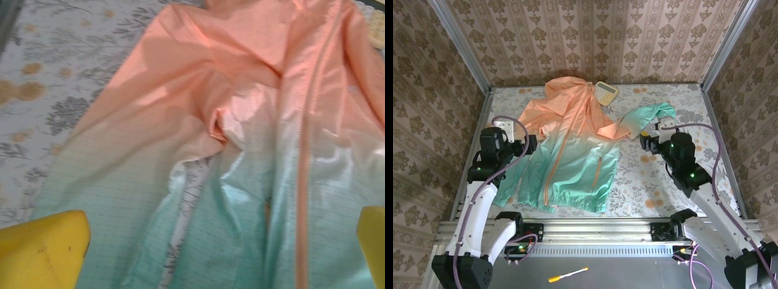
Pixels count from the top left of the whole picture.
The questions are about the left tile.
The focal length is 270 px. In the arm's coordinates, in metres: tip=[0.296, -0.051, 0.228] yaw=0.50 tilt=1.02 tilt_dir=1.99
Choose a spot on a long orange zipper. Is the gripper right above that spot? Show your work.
Long orange zipper: pixel (304, 166)
Going straight down, the gripper lands at: (195, 267)
Error right in the image ~ 0.126 m
Error up in the image ~ 0.107 m
Image right, in the arm's axes = (cos(yaw), sin(yaw)) = (cos(0.50), sin(0.50)) = (0.878, 0.479)
Image up, in the arm's axes = (-sin(yaw), cos(yaw)) = (-0.479, 0.878)
Move = error right * image right + error up * image up = 0.126 * (0.878, 0.479) + 0.107 * (-0.479, 0.878) = (0.059, 0.154) m
Target = tip + move = (0.296, -0.051) + (0.059, 0.154) = (0.355, 0.103) m
Distance to move = sqrt(0.059**2 + 0.154**2) = 0.165 m
Lined up (within 0.02 m)? 0.165 >= 0.02, so no
